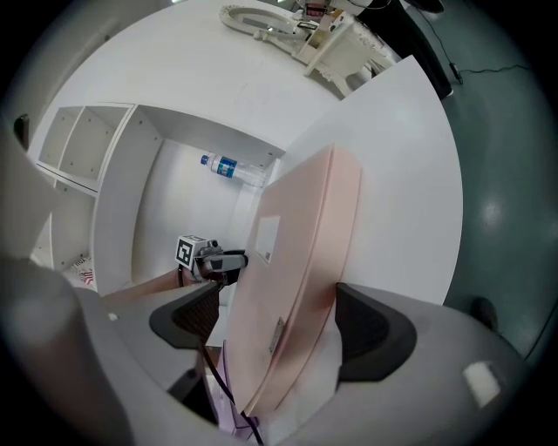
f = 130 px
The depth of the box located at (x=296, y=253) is 4in.
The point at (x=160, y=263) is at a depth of 19in.
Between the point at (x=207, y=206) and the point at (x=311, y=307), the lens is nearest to the point at (x=311, y=307).
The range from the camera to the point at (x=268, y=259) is 5in.
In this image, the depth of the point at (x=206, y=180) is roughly 21in.
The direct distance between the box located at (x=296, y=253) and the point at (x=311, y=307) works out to 2in.
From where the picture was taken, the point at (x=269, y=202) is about 6in away.
